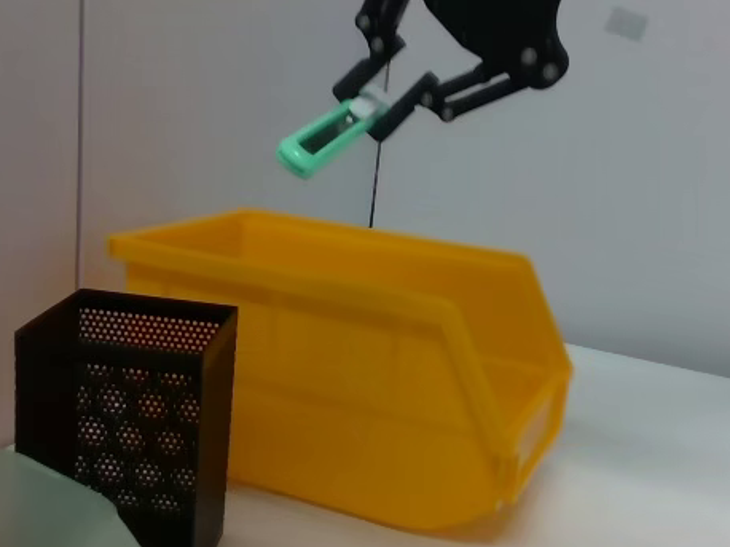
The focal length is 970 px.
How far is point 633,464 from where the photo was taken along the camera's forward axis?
58.7 cm

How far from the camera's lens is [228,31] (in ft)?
2.100

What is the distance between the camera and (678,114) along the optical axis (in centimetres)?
80.9

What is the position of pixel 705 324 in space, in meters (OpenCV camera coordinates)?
(0.285, 0.044, 0.831)

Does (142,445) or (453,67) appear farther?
(453,67)

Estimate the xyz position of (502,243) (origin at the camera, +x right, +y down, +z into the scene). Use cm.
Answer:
(12.3, -2.7, 87.4)

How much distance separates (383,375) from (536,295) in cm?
13.6

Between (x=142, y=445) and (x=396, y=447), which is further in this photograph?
(x=396, y=447)

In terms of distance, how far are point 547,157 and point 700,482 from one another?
0.357 m

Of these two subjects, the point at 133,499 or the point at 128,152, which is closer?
the point at 133,499

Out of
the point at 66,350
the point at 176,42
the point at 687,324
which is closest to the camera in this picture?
the point at 66,350

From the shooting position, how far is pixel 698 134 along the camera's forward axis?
80.7 centimetres

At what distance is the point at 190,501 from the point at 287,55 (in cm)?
42.7

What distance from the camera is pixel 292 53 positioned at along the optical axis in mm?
723

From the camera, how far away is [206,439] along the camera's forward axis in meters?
0.377

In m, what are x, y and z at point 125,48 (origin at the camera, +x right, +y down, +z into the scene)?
(-0.134, -0.126, 0.548)

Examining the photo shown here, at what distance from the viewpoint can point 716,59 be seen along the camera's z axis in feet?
2.600

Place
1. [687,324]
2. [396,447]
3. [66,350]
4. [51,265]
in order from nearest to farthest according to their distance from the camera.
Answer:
[66,350] → [396,447] → [51,265] → [687,324]

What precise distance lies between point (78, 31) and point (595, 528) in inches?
14.63

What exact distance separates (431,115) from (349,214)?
0.113 m

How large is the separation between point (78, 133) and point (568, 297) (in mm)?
486

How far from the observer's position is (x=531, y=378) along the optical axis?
0.543 meters

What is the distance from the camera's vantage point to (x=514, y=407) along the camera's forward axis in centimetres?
54.7
